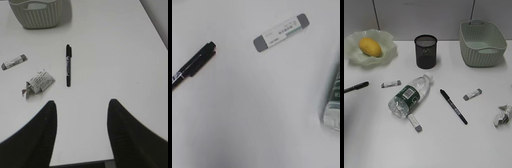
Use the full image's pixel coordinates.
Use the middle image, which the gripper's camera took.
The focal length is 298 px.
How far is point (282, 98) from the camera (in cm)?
34.9
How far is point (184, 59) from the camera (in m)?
0.329
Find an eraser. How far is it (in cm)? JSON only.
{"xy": [281, 33], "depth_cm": 33.5}
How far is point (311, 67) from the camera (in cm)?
35.3
